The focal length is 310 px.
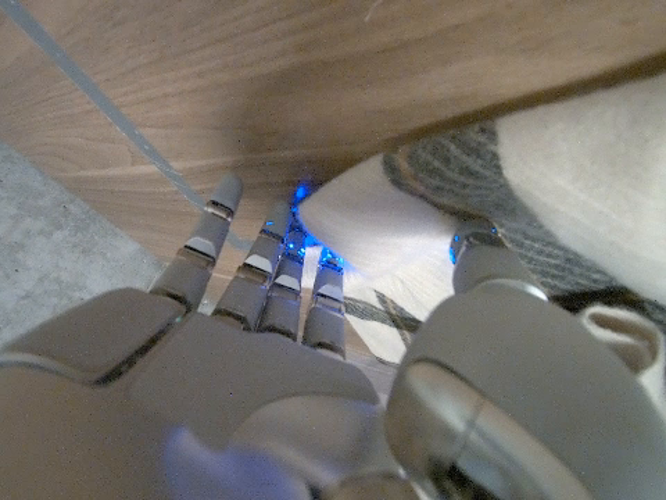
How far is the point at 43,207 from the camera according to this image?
320mm

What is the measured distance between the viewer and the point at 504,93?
98 millimetres

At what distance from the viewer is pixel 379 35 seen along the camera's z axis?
0.095 meters

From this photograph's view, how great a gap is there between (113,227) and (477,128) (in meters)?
0.437

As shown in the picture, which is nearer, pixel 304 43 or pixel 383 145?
pixel 304 43

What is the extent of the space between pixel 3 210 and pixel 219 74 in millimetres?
342

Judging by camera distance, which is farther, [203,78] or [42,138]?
[42,138]

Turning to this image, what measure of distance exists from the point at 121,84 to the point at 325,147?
11.2 cm

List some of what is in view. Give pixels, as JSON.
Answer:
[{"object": "scarf", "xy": [383, 231]}]

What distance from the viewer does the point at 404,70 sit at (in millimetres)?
100

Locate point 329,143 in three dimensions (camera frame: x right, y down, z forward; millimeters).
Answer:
(-2, -43, 136)

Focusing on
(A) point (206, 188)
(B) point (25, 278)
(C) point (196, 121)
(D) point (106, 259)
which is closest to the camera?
(C) point (196, 121)

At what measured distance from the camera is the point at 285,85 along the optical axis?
0.394 feet

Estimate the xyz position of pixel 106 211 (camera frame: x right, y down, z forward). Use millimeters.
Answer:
(-272, -42, 347)

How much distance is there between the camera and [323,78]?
11.2 cm

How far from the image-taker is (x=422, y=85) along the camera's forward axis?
10.2cm

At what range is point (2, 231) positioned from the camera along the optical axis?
0.294m

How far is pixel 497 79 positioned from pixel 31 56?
23.1cm
